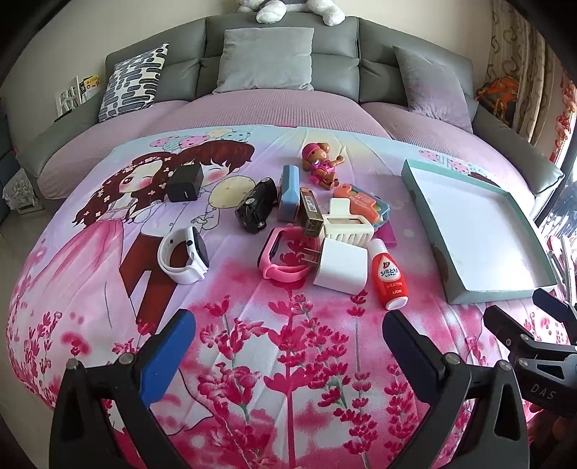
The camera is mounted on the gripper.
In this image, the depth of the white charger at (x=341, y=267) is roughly 7.0 in.
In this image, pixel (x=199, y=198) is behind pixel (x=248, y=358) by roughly 4.8 in.
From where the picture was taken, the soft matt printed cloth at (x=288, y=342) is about 6.2 in away.
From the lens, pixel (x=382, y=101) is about 31.9 in away.
